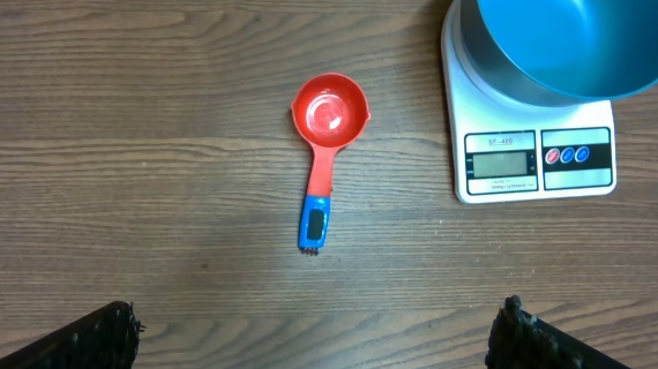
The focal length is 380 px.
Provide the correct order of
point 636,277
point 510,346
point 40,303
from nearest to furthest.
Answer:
1. point 510,346
2. point 40,303
3. point 636,277

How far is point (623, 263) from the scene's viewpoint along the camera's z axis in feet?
1.175

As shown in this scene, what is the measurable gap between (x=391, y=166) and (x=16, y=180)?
0.330 m

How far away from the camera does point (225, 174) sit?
0.333 meters

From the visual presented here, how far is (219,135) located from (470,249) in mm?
251

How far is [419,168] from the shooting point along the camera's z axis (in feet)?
1.152

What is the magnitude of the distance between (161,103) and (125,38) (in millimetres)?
71

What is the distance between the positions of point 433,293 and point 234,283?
0.578ft

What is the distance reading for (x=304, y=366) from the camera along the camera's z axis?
317 millimetres

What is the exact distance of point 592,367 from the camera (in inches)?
2.57

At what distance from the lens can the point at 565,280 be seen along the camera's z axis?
0.350m

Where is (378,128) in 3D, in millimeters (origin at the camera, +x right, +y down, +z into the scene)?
(46, -52, 353)

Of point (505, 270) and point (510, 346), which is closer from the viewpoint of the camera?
point (510, 346)

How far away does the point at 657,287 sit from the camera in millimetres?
358

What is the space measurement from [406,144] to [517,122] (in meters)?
0.100

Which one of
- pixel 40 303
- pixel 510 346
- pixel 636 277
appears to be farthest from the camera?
pixel 636 277

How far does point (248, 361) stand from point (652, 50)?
40.6cm

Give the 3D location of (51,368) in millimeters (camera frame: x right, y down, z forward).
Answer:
(-50, 33, 65)

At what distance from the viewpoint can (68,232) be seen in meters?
0.313

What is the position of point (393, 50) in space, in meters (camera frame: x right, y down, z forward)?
(0.062, -0.130, 0.365)

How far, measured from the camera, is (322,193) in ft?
1.049

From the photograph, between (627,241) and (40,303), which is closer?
(40,303)
